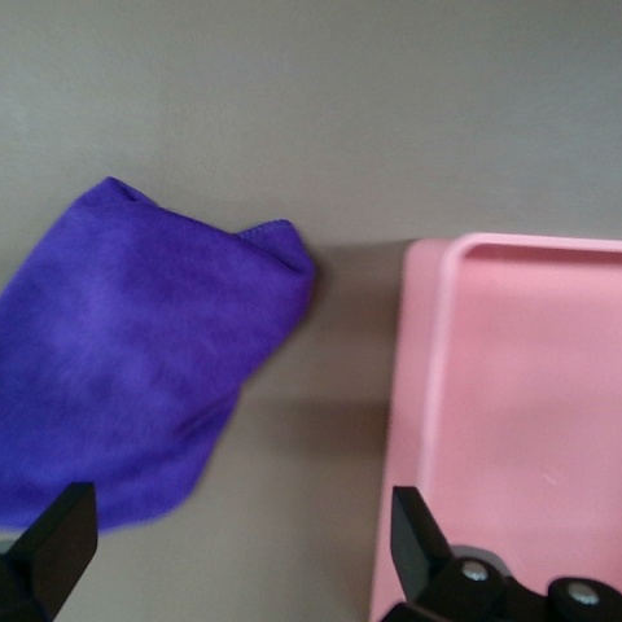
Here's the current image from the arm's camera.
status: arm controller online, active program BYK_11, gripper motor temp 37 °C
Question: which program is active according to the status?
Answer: The active program is BYK_11.

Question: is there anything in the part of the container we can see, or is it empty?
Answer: looks empty

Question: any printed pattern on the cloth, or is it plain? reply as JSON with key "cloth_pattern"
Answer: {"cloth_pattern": "plain"}

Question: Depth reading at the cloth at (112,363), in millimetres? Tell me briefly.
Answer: Somewhere near 303 millimetres.

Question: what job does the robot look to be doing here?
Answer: It looks like it's handling a cloth next to a container, possibly to put the cloth inside.

